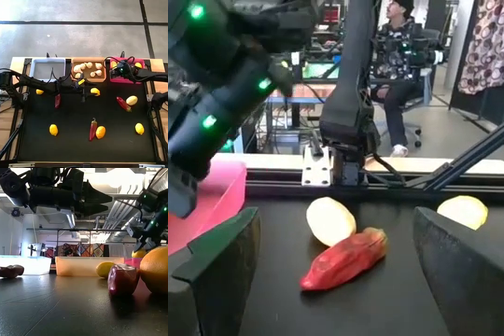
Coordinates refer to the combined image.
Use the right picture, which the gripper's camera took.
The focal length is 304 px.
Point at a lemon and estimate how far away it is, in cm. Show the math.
Position in the image: (331, 221)
Opposite edges: (312, 230), (346, 209)
Span in the image = √((346 - 312)² + (230 - 209)²) = 40 px
Physical span ≈ 5.3 cm
Depth = focal length · physical span / span in the image = 304 · 5.3 / 40 = 40.3 cm
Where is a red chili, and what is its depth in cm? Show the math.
Position in the image: (347, 259)
Opposite edges: (334, 245), (353, 278)
Span in the image = √((353 - 334)² + (278 - 245)²) = 38 px
Physical span ≈ 4.3 cm
Depth = focal length · physical span / span in the image = 304 · 4.3 / 38 = 34.4 cm
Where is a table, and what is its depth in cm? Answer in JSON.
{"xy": [301, 261], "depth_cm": 37.7}
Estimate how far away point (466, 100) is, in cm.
370.3
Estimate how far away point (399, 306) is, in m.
0.317
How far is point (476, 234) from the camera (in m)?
0.083
